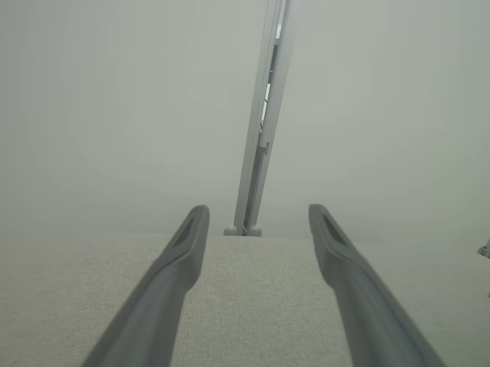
[request] Relative to the camera, is point (355, 290) farther off than point (324, 104)? Reply YES or NO.
[reply] NO
[request] Estimate how far from the lens point (424, 324) is.
[reply] ~29.8 centimeters
[request] How far does the camera sit from point (337, 184)?
[reply] ~72.5 centimeters
[request] Kindly provide the distance between point (355, 290) and point (337, 184).
[reply] ~70.3 centimeters
[request] what depth is point (423, 322) at
[reply] ~30.2 centimeters
[request] How far does the camera sit from point (179, 20)?
[reply] ~52.3 centimeters
[request] Can you estimate how far point (179, 20) is from point (423, 322)?
[reply] ~67.0 centimeters
